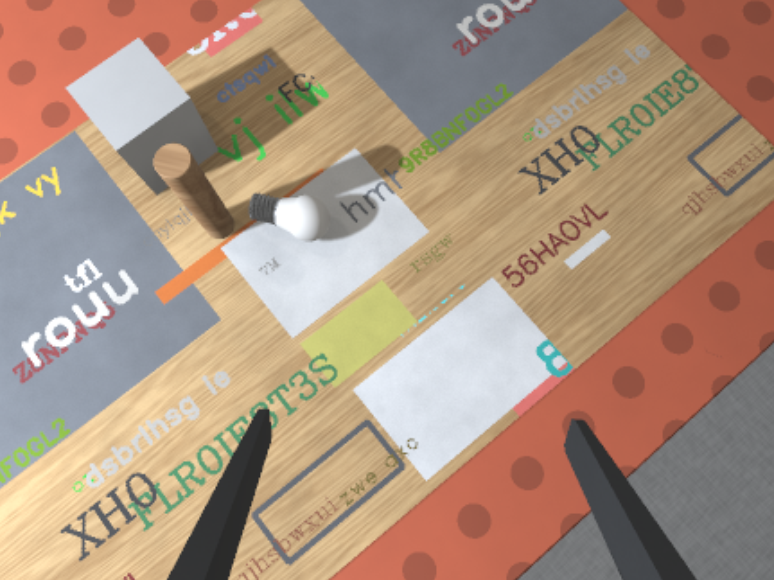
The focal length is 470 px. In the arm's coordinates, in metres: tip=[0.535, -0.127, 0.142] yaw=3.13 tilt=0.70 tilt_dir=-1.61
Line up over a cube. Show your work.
Cube: at (140, 110)
Going straight down, the gripper lands at: (390, 427)
Error right in the picture: about -0.144 m
Error up in the picture: about 0.169 m
Picture right, in the arm's axes = (cos(yaw), sin(yaw)) = (cos(3.13), sin(3.13)) = (-1.000, 0.012)
Picture up, in the arm's axes = (-sin(yaw), cos(yaw)) = (-0.012, -1.000)
Move = error right * picture right + error up * picture up = -0.144 * (-1.000, 0.012) + 0.169 * (-0.012, -1.000) = (0.142, -0.171) m
New position = tip + move = (0.535, -0.127) + (0.142, -0.171) = (0.677, -0.298) m
Distance to move = sqrt(0.142^2 + (-0.171)^2) = 0.222 m
Already lined up (within 0.02 m)? 0.222 >= 0.02, so no
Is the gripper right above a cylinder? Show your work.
Cylinder: at (193, 189)
Going straight down, the gripper lands at: (390, 427)
Error right in the picture: about -0.106 m
Error up in the picture: about 0.117 m
Picture right, in the arm's axes = (cos(yaw), sin(yaw)) = (cos(3.13), sin(3.13)) = (-1.000, 0.012)
Picture up, in the arm's axes = (-sin(yaw), cos(yaw)) = (-0.012, -1.000)
Move = error right * picture right + error up * picture up = -0.106 * (-1.000, 0.012) + 0.117 * (-0.012, -1.000) = (0.105, -0.118) m
New position = tip + move = (0.535, -0.127) + (0.105, -0.118) = (0.640, -0.245) m
Distance to move = sqrt(0.105^2 + (-0.118)^2) = 0.158 m
Lined up (within 0.02 m)? 0.158 >= 0.02, so no
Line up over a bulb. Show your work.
Bulb: at (293, 214)
Going straight down, the gripper lands at: (390, 427)
Error right in the picture: about -0.060 m
Error up in the picture: about 0.121 m
Picture right, in the arm's axes = (cos(yaw), sin(yaw)) = (cos(3.13), sin(3.13)) = (-1.000, 0.012)
Picture up, in the arm's axes = (-sin(yaw), cos(yaw)) = (-0.012, -1.000)
Move = error right * picture right + error up * picture up = -0.060 * (-1.000, 0.012) + 0.121 * (-0.012, -1.000) = (0.059, -0.122) m
New position = tip + move = (0.535, -0.127) + (0.059, -0.122) = (0.594, -0.249) m
Distance to move = sqrt(0.059^2 + (-0.122)^2) = 0.136 m
Already lined up (within 0.02 m)? 0.136 >= 0.02, so no
